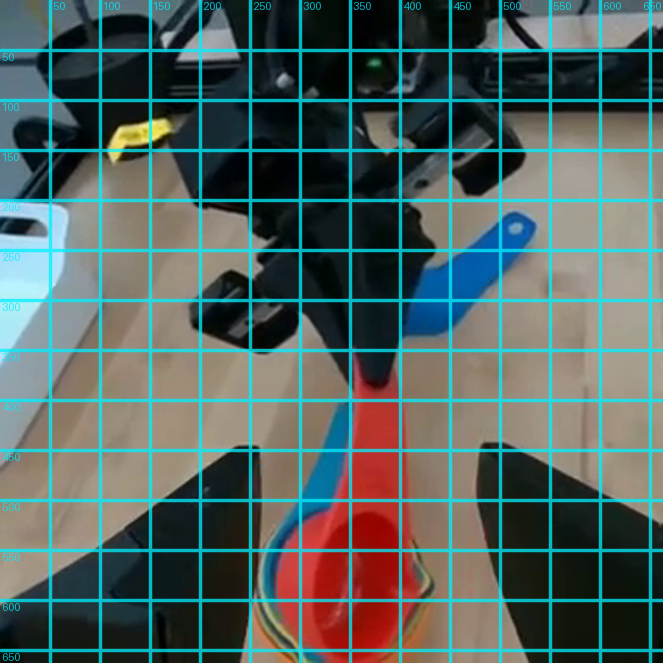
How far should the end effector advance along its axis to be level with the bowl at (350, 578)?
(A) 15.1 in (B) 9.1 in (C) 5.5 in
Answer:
C
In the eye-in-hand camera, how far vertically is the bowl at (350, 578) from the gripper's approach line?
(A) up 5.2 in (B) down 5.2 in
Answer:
B
